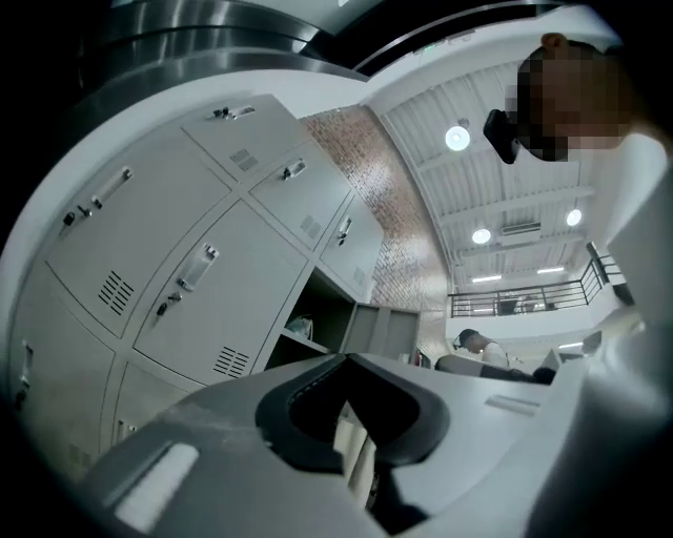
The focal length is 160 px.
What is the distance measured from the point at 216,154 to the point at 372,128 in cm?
300.9

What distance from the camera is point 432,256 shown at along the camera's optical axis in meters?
3.262

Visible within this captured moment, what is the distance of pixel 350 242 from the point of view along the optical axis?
649 millimetres

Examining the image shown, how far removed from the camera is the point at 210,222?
297mm

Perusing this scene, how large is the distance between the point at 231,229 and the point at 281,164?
284mm

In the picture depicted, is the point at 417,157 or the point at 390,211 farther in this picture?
the point at 417,157

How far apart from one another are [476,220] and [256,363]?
553.1cm

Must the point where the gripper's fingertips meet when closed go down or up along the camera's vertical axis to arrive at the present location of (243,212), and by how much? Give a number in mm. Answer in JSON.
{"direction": "up", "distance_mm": 202}

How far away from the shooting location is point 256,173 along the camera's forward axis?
1.257 feet

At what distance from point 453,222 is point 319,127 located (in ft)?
14.597

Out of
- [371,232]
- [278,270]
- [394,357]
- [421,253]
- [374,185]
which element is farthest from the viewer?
[421,253]

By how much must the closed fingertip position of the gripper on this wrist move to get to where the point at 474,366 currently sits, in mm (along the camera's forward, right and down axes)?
(10, 133, 46)

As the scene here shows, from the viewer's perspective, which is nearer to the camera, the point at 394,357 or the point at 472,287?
the point at 394,357

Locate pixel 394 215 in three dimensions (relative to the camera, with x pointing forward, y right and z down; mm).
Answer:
(2043, 760, -758)

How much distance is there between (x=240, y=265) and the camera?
13.39 inches

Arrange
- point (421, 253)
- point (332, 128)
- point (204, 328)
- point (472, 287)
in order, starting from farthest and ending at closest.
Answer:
1. point (472, 287)
2. point (421, 253)
3. point (332, 128)
4. point (204, 328)

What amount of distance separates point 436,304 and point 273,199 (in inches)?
143.26

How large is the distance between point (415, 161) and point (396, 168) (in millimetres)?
1471

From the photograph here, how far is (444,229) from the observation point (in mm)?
4271

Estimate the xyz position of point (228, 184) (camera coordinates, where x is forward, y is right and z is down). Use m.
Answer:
(0.328, -0.282, -0.222)

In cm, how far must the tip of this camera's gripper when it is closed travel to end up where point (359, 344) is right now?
47.0

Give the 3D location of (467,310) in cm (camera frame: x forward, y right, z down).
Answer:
(395.3, 385.3, 118.5)

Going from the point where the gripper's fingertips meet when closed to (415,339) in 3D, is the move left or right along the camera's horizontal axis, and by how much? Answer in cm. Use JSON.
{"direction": "right", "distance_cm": 24.1}

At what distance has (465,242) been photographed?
4.252 meters

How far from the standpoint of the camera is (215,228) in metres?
0.303

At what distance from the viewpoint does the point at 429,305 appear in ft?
8.769

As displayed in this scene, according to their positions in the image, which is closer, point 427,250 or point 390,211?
point 390,211
